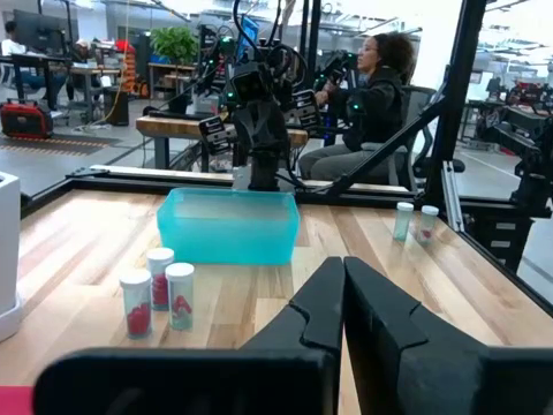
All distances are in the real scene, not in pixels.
* **Euclidean distance the point at (365, 249) to the point at (330, 299):** 52.6 centimetres
* **camera-to-point at (365, 249) distance:** 58.4 centimetres
* **distance to the point at (211, 241) minus distance to the point at (330, 299):** 42.7 centimetres
* **which nearer the point at (439, 202) vs the point at (28, 120):** The point at (439, 202)
* **the point at (460, 283) depth value:** 49.3 centimetres
* **depth at the point at (447, 258):** 56.7 centimetres
* **d(the point at (28, 120), the point at (447, 258)):** 512.4 centimetres
* **distance from the point at (439, 202) to the point at (211, 241):** 49.9 centimetres
